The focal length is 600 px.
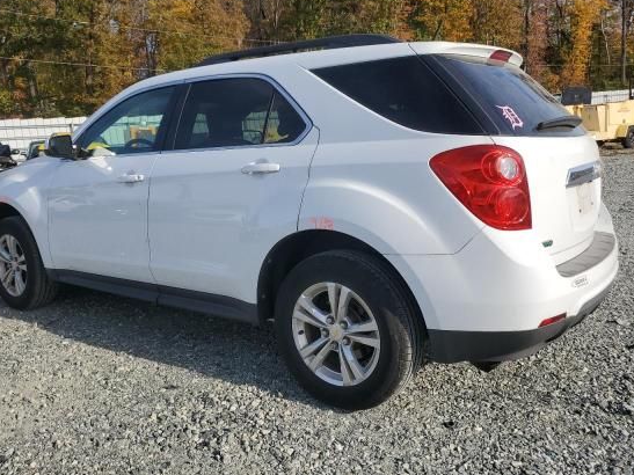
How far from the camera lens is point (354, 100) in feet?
10.0

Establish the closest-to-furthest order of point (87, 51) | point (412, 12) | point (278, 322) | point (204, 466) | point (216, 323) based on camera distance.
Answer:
point (204, 466)
point (278, 322)
point (216, 323)
point (87, 51)
point (412, 12)

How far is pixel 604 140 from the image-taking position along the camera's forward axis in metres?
20.1

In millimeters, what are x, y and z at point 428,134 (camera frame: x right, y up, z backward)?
(516, 477, -2792)

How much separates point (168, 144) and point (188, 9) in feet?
125

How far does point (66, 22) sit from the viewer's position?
106 feet

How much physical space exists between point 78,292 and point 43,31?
32.8 metres

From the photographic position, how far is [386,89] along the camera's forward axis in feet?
9.81

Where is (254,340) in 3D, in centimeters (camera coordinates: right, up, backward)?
(-44, -72, -422)

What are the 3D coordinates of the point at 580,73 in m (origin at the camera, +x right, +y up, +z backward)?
(22.36, 13.96, -51.45)

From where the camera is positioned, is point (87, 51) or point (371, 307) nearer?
point (371, 307)

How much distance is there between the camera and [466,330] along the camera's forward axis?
2760mm

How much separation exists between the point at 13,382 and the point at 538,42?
51148 millimetres

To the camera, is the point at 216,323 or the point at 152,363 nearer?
the point at 152,363

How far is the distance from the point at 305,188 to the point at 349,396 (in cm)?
109

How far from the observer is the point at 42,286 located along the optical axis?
15.8 feet

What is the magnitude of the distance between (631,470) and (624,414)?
0.50 m

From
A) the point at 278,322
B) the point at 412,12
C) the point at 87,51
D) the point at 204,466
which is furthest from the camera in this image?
the point at 412,12

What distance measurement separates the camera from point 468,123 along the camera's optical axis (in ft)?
9.03

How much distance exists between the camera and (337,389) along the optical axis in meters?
3.11

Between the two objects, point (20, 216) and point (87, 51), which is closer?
point (20, 216)

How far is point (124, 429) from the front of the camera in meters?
3.03

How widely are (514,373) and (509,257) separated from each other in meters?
1.14
